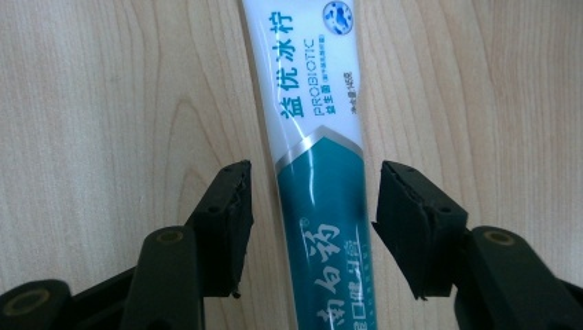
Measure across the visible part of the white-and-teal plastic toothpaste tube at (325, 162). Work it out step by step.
True size ≈ 3.2 cm
Opposite edges: (275, 167), (362, 160)
Apparent size = √((362 - 275)² + (167 - 160)²) = 87 px
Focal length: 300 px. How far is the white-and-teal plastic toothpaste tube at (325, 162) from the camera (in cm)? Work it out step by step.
Depth = focal length · true size / apparent size = 300 · 3.2 / 87 = 11.0 cm
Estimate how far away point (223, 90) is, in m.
0.12
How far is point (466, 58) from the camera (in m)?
0.13
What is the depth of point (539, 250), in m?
0.14
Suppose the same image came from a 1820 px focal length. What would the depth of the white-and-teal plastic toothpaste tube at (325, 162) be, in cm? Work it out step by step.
Depth = focal length · true size / apparent size = 1820 · 3.2 / 87 = 66.9 cm
